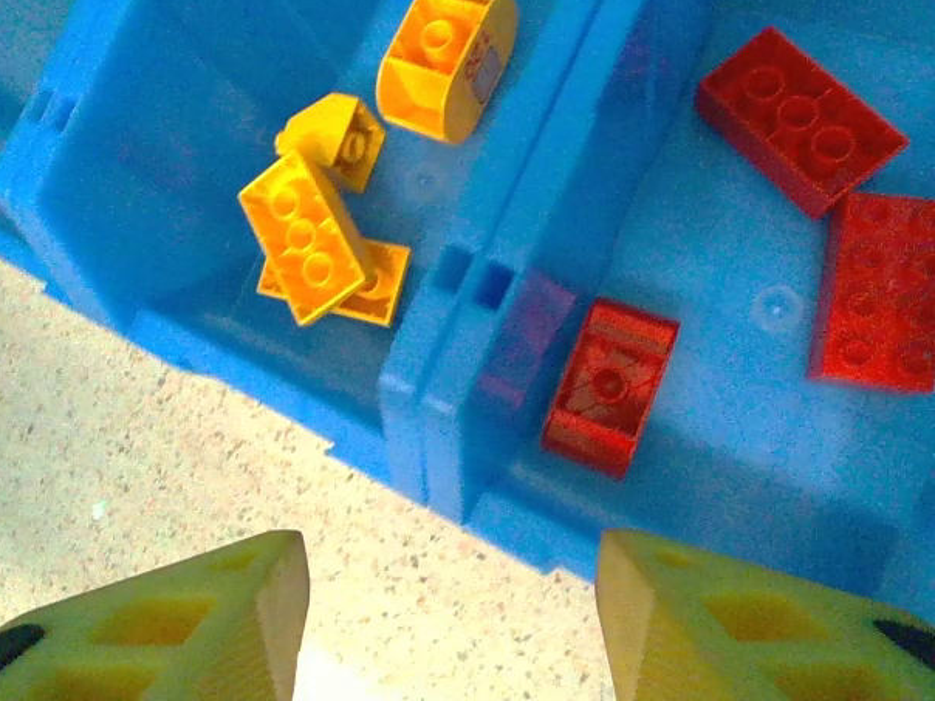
A person faces the camera. To push the yellow lego near x=448, y=54 toward the red lego near x=808, y=135, which way should they slide it, their left or right?
A) right
B) left
B
Wiping the photo from its left edge toward its right edge, which gets reached sooner, the glossy red studded brick near x=875, y=328 or the yellow lego near x=448, y=54?
A) the glossy red studded brick
B) the yellow lego
B
If this photo were printed on thin paper and viewed from the front, which side would the red lego near x=808, y=135 be on, right or left?
A) right
B) left
A
